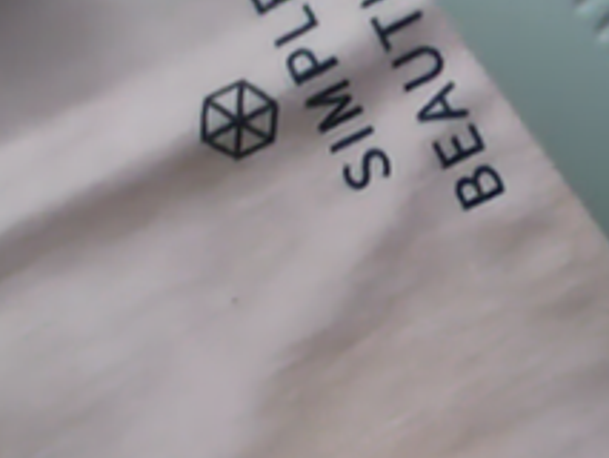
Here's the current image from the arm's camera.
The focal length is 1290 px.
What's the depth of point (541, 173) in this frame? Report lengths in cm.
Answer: 28.9 centimetres
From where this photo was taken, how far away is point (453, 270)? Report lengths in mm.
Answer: 292 millimetres
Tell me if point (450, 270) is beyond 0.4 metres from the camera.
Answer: no
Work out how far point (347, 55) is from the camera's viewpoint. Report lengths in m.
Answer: 0.290 metres
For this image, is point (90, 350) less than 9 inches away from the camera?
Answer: no
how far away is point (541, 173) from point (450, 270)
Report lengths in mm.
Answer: 30 millimetres
